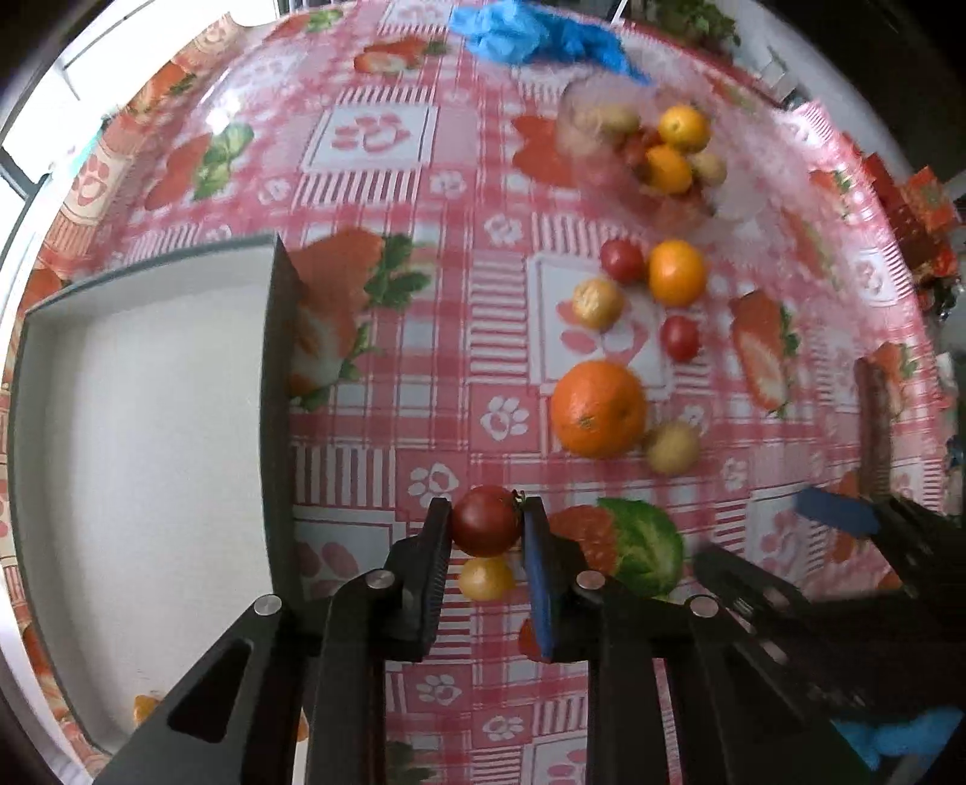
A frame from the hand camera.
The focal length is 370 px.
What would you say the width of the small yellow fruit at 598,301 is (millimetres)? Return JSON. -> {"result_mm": 24}
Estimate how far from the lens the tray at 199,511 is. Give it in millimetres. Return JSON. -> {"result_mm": 127}
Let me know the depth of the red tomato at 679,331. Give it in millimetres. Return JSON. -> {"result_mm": 163}
